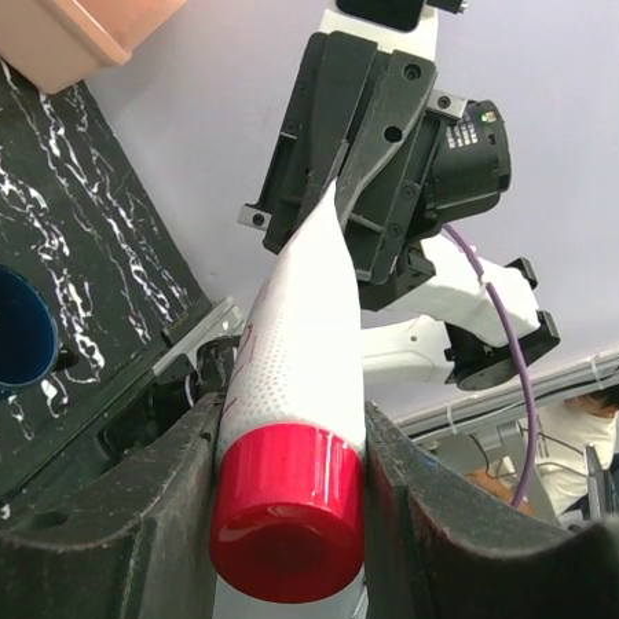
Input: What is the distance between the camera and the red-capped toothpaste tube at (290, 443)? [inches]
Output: 4.3 in
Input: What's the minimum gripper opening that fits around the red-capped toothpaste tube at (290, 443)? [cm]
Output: 2.9 cm
